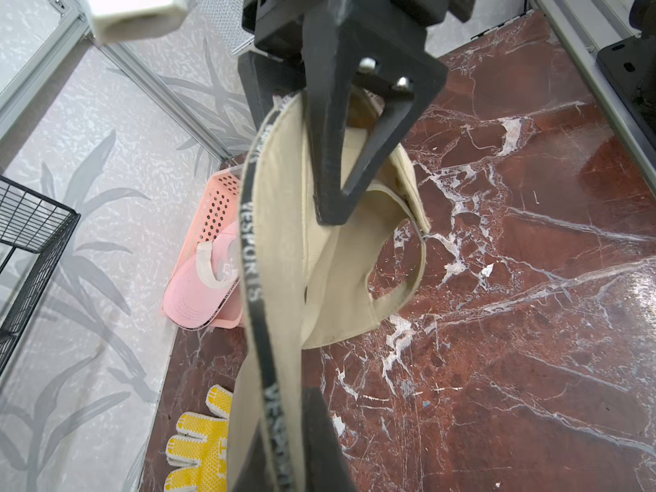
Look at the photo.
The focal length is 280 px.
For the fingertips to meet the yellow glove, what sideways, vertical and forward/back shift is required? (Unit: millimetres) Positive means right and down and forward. -147, 359, 176
